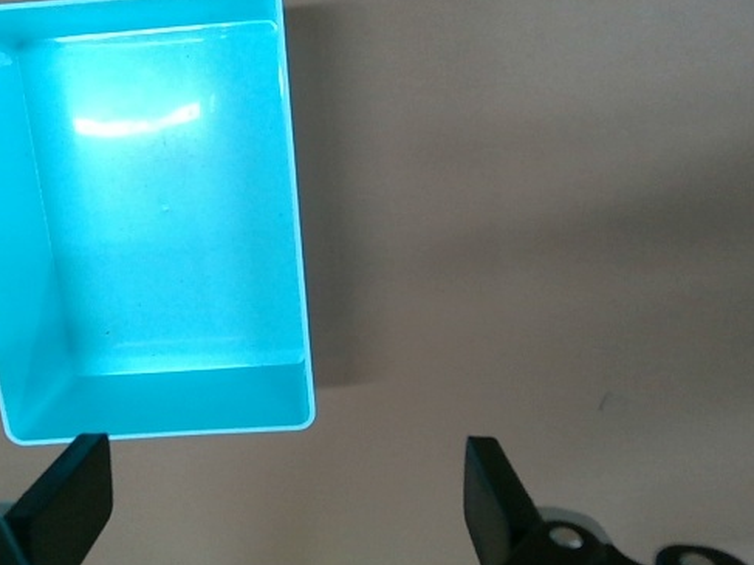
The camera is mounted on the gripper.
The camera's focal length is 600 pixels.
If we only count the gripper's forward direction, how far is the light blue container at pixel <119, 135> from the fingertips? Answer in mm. 357 millimeters
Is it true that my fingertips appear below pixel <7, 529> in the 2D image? no
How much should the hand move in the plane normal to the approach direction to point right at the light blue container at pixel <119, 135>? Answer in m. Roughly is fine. left: 0.17 meters, up: 0.12 meters
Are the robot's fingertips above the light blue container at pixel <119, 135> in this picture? no
